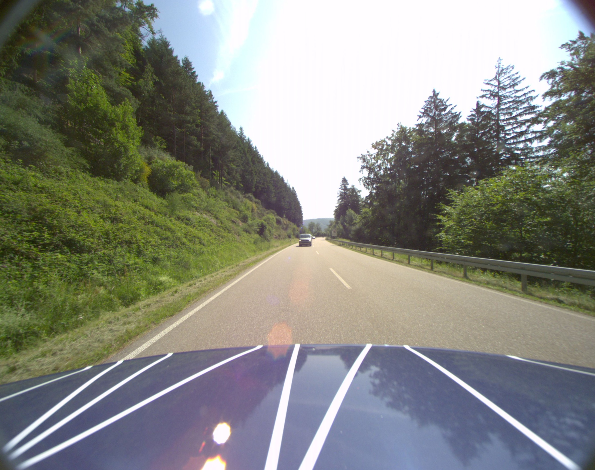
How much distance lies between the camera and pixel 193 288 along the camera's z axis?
23.2ft

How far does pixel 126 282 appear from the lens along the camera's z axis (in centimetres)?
676

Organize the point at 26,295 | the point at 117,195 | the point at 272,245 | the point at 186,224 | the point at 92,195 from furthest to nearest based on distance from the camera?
1. the point at 272,245
2. the point at 186,224
3. the point at 117,195
4. the point at 92,195
5. the point at 26,295

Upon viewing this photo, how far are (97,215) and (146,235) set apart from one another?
2.09 m

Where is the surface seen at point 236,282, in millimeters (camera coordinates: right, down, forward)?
(-2340, 1802, 7995)

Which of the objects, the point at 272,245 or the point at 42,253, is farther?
the point at 272,245

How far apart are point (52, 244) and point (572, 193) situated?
69.0 feet

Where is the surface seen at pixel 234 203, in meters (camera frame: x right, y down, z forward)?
(-12.82, -6.27, 43.10)

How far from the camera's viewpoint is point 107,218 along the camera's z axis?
888 cm

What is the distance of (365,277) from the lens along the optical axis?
8454mm

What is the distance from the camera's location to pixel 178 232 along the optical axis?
13599 mm

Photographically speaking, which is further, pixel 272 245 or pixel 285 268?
pixel 272 245

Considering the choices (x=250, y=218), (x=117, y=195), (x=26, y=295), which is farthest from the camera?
(x=250, y=218)

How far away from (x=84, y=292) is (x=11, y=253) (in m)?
1.86

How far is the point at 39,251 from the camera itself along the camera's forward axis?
5.92 meters

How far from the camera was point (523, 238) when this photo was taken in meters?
12.7

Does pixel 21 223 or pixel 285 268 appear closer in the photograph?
pixel 21 223

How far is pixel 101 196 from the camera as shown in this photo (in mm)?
10693

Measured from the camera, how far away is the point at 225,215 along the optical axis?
104 ft

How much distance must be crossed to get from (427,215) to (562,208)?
33.0 metres

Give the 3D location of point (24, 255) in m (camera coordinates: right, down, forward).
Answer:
(-7.16, 0.55, 5.53)

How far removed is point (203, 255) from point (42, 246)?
709 cm

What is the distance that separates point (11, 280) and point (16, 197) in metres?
2.99
